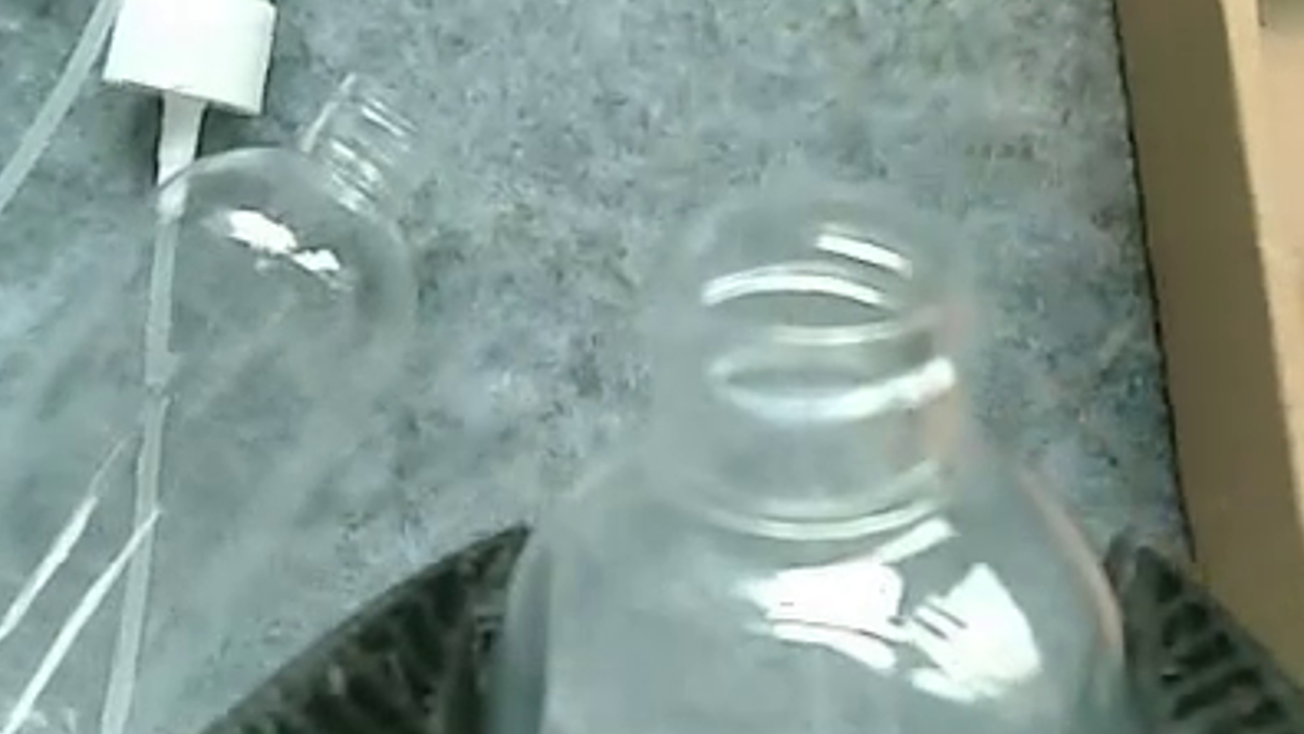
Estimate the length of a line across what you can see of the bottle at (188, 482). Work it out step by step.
Real size ~ 4.6 cm
Opposite edges: (21, 372), (279, 542)
Size in the image = sqrt((279 - 21)**2 + (542 - 372)**2) = 309 px
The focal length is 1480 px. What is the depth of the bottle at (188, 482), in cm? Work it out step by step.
Depth = focal length * real size / size in the image = 1480 * 4.6 / 309 = 22.0 cm
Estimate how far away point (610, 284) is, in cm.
23.3
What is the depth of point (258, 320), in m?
0.23
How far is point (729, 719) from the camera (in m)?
0.11
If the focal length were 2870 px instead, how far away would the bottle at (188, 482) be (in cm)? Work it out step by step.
Depth = focal length * real size / size in the image = 2870 * 4.6 / 309 = 42.7 cm
